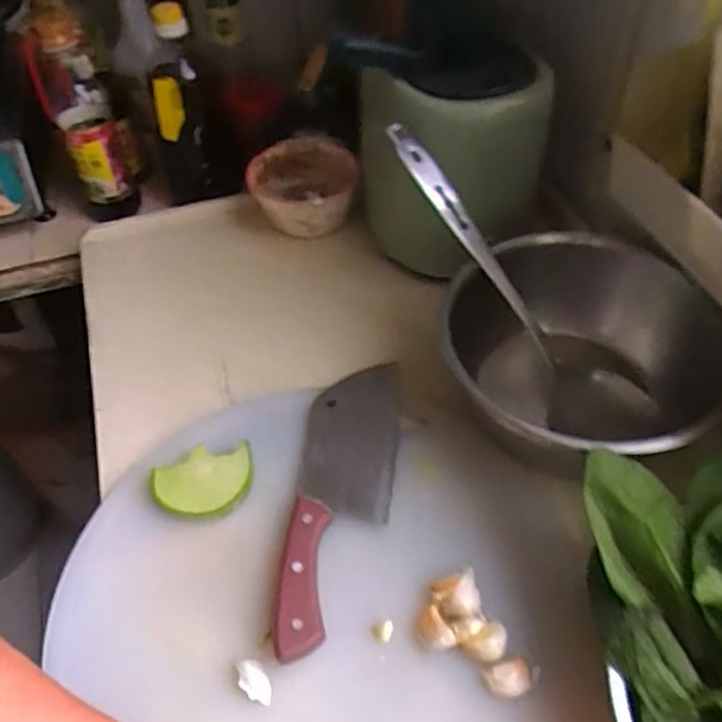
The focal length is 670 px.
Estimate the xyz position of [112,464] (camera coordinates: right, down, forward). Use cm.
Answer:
(-21.6, 9.0, 57.8)

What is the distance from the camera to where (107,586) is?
489mm

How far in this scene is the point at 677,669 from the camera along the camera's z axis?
1.246ft

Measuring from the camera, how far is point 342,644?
0.464 metres

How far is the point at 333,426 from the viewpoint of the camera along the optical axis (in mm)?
584

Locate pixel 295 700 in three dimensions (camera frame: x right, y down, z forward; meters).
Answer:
(-0.044, 0.224, 0.441)

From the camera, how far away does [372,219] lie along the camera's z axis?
2.290 feet

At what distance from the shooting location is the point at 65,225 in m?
0.849

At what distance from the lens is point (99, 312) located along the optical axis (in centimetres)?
68.6

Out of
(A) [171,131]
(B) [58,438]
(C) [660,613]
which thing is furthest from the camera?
(B) [58,438]

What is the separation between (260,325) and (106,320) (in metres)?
0.160

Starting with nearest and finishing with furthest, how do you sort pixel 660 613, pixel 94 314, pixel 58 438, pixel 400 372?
pixel 660 613 → pixel 400 372 → pixel 94 314 → pixel 58 438

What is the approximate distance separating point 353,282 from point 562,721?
43.3cm

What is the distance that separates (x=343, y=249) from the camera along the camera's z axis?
0.718 meters

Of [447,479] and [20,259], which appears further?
[20,259]

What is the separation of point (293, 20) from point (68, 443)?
75.9cm

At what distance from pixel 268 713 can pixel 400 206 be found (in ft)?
1.436

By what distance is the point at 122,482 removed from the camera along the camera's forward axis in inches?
21.90

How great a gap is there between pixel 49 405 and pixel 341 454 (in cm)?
65.3

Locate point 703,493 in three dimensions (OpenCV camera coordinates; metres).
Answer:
(0.226, 0.087, 0.439)

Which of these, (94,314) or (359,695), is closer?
(359,695)

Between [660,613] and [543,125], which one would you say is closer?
[660,613]

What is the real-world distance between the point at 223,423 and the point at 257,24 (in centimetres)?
74.5
